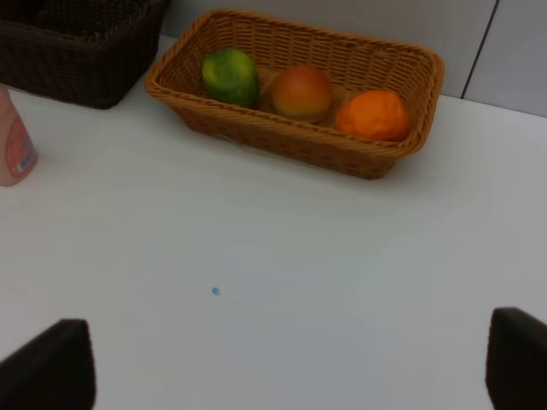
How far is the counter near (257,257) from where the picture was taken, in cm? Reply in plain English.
The counter near (257,257) sits 46.2 cm from the camera.
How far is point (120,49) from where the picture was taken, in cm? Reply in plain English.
Point (120,49) sits 53.8 cm from the camera.
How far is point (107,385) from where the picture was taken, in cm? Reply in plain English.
Point (107,385) sits 37.9 cm from the camera.
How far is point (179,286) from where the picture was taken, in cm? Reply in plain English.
Point (179,286) sits 43.7 cm from the camera.
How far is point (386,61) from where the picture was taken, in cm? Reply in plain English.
Point (386,61) sits 57.7 cm from the camera.
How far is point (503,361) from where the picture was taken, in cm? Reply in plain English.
Point (503,361) sits 11.1 cm from the camera.
